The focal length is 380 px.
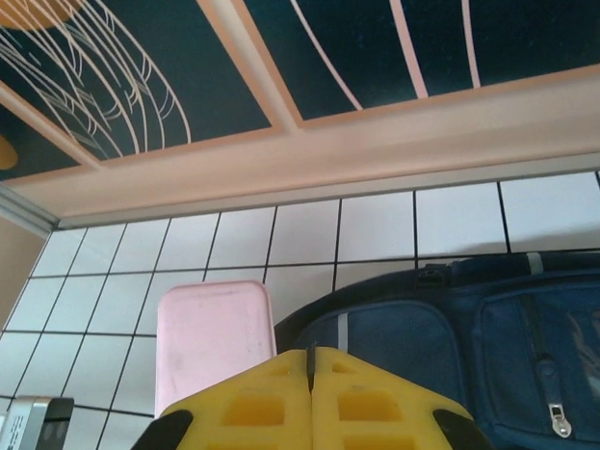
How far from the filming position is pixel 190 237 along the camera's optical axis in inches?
23.87

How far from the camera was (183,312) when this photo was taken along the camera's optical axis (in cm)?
29.4

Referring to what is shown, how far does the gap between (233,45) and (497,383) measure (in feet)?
1.286

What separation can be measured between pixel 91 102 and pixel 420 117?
41.5 cm

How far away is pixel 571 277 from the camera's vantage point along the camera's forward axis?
0.988 feet

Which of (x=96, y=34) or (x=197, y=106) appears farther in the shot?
(x=197, y=106)

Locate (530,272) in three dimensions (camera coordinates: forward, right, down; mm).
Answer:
(337, 207, 43)

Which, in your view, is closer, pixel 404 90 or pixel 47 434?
pixel 47 434

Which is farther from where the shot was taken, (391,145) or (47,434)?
(391,145)

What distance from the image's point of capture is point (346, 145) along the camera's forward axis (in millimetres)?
498

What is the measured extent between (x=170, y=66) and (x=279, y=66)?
125 mm

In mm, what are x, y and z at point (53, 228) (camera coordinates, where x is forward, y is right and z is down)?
(791, -515, 8)

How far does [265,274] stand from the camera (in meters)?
0.518

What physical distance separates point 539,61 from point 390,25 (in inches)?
5.95

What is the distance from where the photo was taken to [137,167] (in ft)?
1.964

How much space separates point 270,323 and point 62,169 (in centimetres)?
53.3

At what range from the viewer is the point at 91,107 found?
50.2 centimetres

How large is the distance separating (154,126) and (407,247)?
14.58 inches

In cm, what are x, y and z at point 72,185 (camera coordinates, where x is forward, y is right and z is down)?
(67.4, -40.3, -7.0)

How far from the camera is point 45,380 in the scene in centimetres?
57.0

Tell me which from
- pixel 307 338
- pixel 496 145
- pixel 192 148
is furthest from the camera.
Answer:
pixel 192 148

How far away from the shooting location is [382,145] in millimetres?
489

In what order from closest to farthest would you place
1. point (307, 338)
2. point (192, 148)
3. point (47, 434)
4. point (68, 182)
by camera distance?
point (47, 434) → point (307, 338) → point (192, 148) → point (68, 182)
